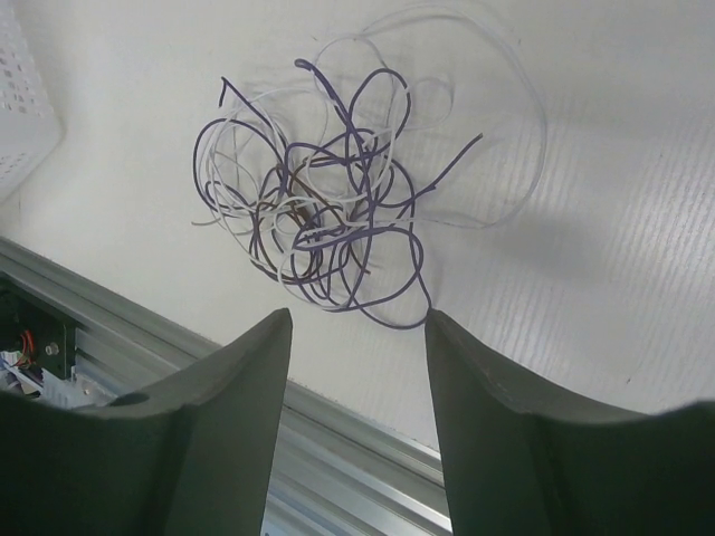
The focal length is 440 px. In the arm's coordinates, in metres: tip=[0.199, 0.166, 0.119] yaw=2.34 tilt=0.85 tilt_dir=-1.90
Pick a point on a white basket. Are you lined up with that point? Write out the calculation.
White basket: pixel (28, 122)
Going straight down, the gripper lands at: (446, 278)
Gap right in the image ≈ -0.338 m
Gap up in the image ≈ 0.109 m
Image right, in the arm's axes = (cos(yaw), sin(yaw)) = (cos(2.34), sin(2.34)) = (-0.696, 0.718)
Image up, in the arm's axes = (-sin(yaw), cos(yaw)) = (-0.718, -0.696)
Move = gap right · image right + gap up · image up = -0.338 · (-0.696, 0.718) + 0.109 · (-0.718, -0.696) = (0.157, -0.319) m
Target = tip + move = (0.199, 0.166) + (0.157, -0.319) = (0.356, -0.153) m
Length of the move = √(0.157² + (-0.319)²) = 0.356 m
Lined up (within 0.02 m)? 0.356 ≥ 0.02, so no
